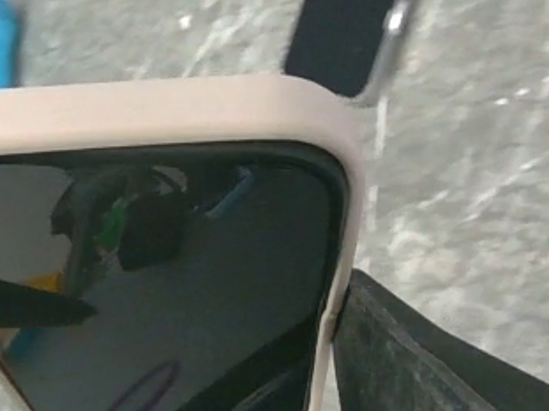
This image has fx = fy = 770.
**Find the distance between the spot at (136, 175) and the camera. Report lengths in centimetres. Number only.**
11.0

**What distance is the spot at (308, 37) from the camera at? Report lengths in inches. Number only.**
18.7

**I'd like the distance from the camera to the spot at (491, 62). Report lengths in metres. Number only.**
0.406

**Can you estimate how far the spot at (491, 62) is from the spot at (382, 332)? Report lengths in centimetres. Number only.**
32.0

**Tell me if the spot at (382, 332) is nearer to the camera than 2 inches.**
no

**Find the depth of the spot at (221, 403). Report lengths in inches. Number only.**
6.7

